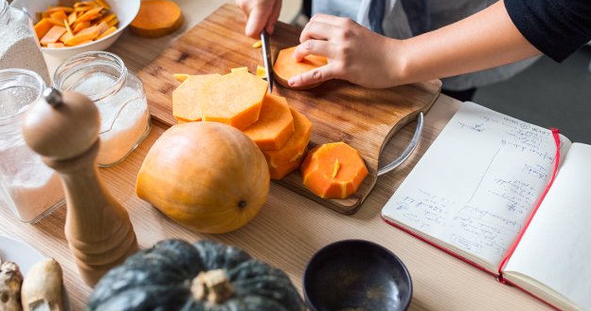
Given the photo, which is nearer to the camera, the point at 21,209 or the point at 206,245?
the point at 206,245

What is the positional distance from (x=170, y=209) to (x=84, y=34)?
56cm

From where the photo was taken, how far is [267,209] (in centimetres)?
91

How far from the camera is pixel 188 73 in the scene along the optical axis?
1.14 meters

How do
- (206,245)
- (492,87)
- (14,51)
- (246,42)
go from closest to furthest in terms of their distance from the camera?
1. (206,245)
2. (14,51)
3. (246,42)
4. (492,87)

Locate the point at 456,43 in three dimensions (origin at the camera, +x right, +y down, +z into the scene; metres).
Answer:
(0.30, -0.21, 1.05)

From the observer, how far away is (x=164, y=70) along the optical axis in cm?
114

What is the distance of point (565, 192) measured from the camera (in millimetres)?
886

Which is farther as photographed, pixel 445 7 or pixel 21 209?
pixel 445 7

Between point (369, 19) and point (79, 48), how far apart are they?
24.7 inches

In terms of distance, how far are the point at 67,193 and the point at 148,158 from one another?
186mm

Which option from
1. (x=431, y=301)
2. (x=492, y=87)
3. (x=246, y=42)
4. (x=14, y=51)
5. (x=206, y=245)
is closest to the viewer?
(x=206, y=245)

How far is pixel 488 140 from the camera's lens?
3.30ft

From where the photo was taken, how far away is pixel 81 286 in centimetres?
80

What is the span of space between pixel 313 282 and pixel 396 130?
41 cm

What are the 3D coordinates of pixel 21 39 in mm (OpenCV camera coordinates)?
(-481, -204, 973)

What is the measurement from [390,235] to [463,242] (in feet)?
0.36

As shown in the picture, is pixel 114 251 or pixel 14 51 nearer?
pixel 114 251

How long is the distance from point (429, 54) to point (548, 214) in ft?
1.21

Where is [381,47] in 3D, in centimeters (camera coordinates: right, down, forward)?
(17, -21, 109)

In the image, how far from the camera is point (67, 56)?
115cm

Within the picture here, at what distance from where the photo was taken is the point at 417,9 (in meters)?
1.27

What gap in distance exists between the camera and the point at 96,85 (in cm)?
95
